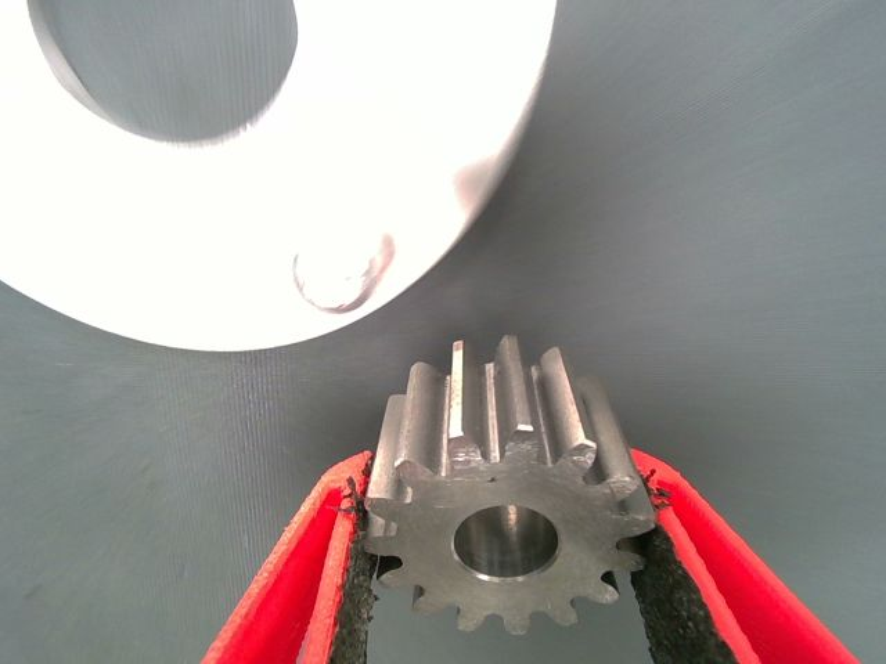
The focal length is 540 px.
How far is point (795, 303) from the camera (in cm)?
12.7
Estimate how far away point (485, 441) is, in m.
0.07
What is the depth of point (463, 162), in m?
0.11
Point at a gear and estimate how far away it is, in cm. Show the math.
Pixel: (505, 497)
Opposite edges: (375, 457), (653, 520)
Span in the image = sqrt((653 - 375)^2 + (520 - 457)^2) = 285 px
Actual span ≈ 4.1 cm
Distance = focal length * actual span / span in the image = 540 * 4.1 / 285 = 7.8 cm
